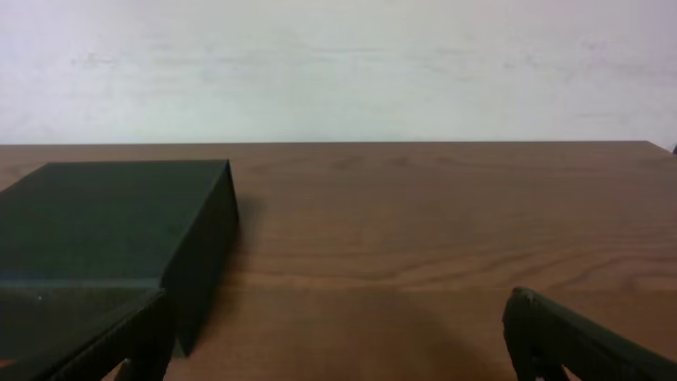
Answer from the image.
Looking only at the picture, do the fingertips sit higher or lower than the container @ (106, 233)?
lower
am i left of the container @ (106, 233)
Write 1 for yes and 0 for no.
0
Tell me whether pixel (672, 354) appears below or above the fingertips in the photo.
below
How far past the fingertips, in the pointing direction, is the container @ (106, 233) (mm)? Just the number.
156
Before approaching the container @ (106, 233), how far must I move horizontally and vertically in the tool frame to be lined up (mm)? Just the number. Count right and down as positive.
(-182, 72)
